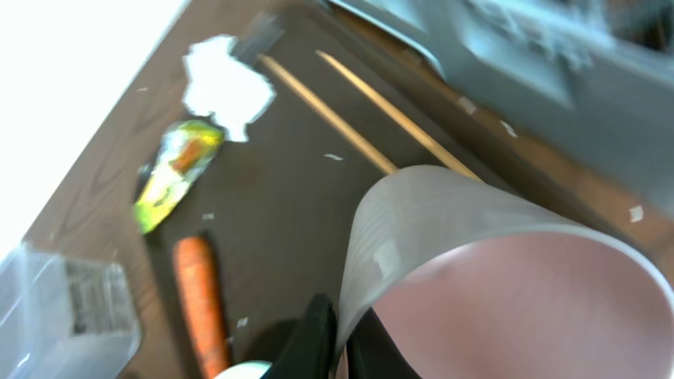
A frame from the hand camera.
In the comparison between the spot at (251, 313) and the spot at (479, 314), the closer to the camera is the spot at (479, 314).
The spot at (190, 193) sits fourteen inches from the camera.
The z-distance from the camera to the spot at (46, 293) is twelve inches.
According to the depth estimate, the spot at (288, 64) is fourteen inches from the camera.
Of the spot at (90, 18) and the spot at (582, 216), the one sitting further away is the spot at (90, 18).
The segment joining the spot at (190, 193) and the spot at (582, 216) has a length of fourteen inches.
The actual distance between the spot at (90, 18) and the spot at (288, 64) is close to twelve inches.
